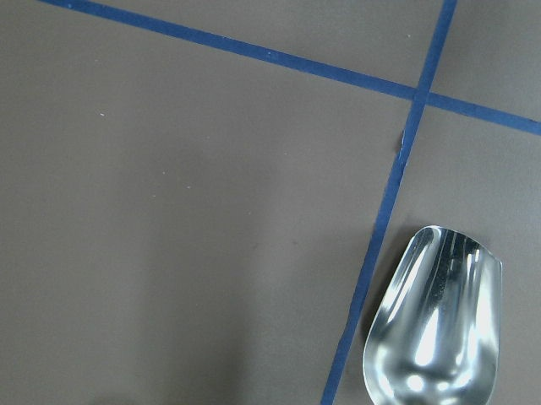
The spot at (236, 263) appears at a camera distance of 320 millimetres.
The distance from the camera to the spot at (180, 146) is 314 millimetres.
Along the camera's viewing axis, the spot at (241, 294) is 322 millimetres out.
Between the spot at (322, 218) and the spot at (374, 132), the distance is 79 millimetres.
